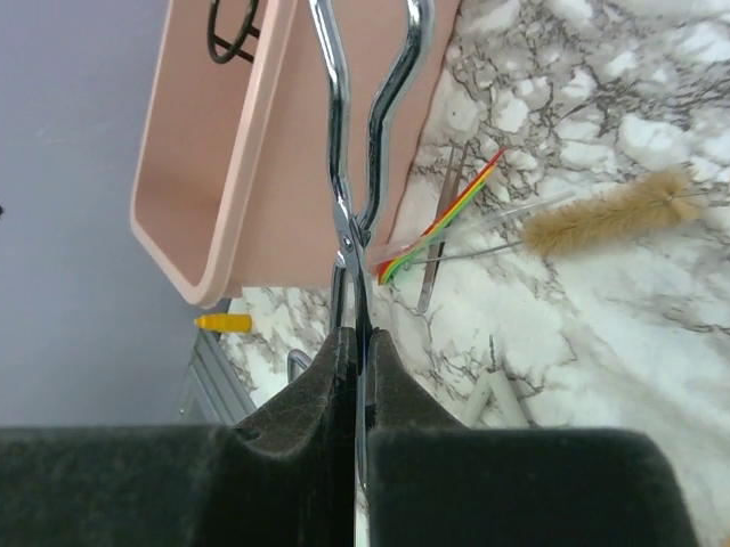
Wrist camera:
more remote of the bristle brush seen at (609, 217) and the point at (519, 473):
bristle brush seen at (609, 217)
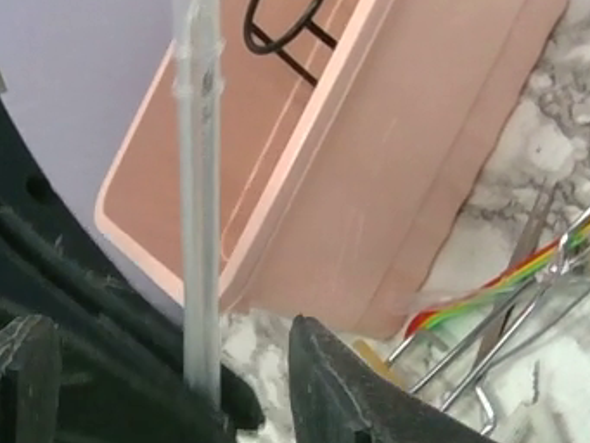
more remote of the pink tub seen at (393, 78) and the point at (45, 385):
pink tub seen at (393, 78)
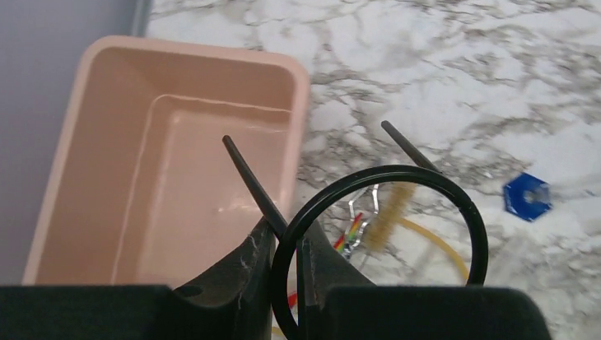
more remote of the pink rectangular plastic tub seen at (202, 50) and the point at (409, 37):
point at (409, 37)
